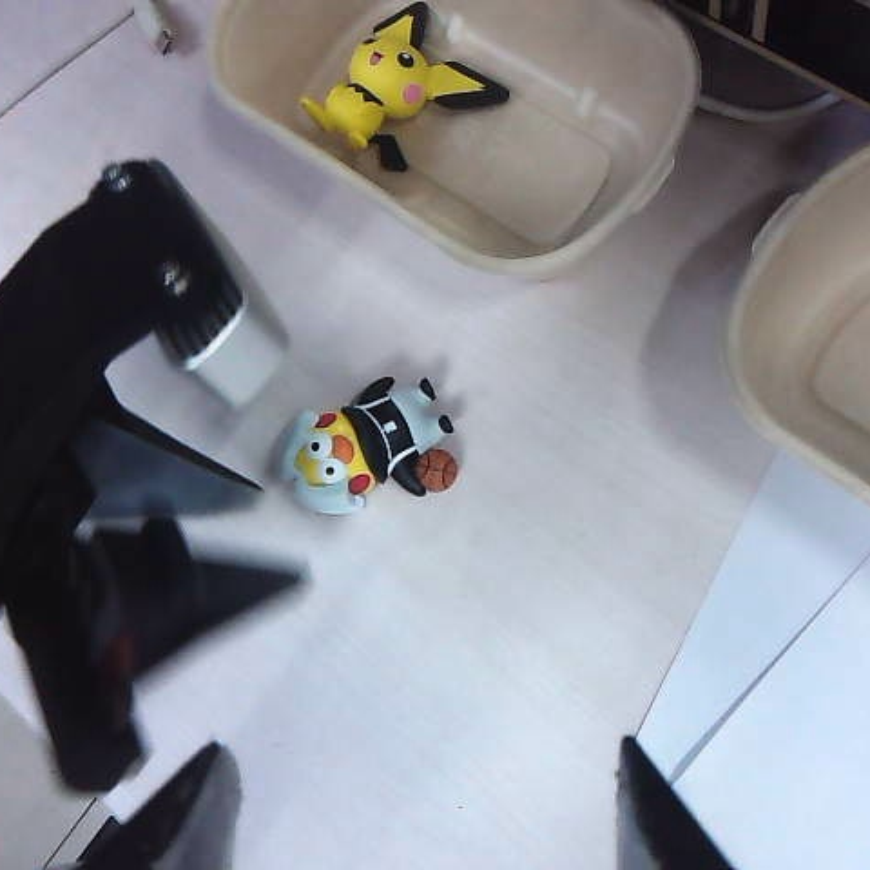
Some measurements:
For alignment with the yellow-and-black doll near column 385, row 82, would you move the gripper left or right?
Left.
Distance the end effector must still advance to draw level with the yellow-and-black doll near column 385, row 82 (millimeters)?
296 millimeters.
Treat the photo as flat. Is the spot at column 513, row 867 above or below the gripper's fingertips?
Below.
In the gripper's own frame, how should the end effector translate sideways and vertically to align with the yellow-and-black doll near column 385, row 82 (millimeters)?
47 millimeters left, then 27 millimeters up.
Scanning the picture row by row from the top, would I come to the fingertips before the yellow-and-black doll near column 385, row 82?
No.
